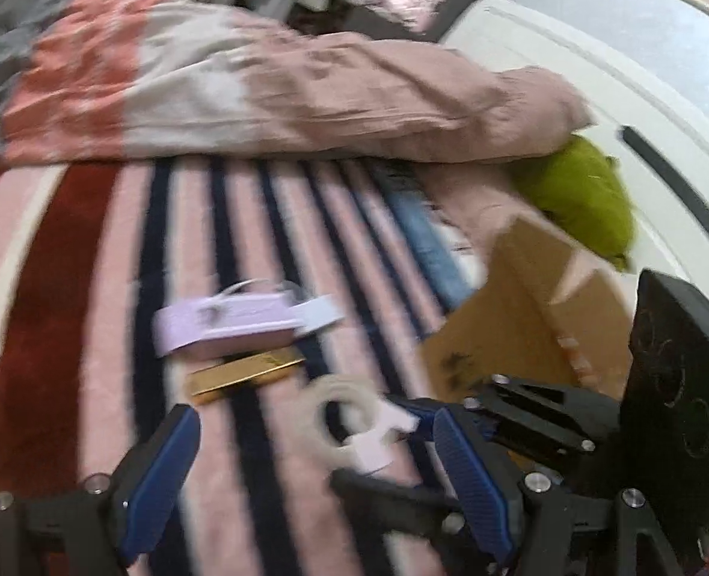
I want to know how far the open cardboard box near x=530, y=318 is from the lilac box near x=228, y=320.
0.215 meters
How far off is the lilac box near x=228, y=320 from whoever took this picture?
0.258 meters
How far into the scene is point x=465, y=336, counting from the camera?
0.318 meters
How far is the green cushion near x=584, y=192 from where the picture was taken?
0.639 meters
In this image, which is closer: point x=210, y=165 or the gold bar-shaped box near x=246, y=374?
the gold bar-shaped box near x=246, y=374
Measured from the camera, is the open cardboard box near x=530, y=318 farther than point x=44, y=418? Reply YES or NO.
YES
